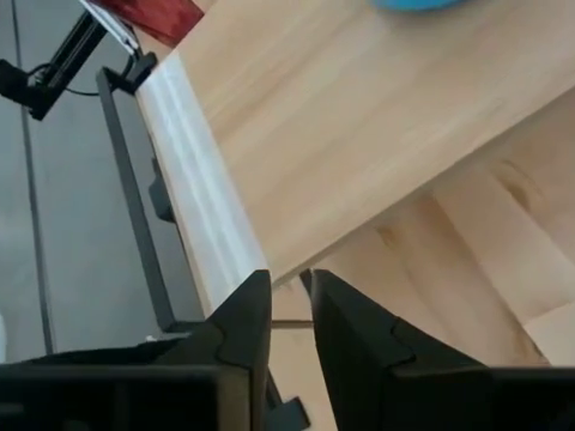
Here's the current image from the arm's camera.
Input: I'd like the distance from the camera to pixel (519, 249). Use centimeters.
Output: I'd estimate 27.1 centimeters.
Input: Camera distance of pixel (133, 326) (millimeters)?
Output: Depth: 1698 millimeters.
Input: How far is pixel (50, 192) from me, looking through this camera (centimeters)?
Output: It's roughly 234.7 centimeters from the lens.
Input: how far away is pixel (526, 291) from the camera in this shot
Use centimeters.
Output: The depth is 26.4 centimeters.
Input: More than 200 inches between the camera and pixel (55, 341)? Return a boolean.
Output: false
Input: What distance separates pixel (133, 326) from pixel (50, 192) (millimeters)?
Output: 1216 millimeters or so.
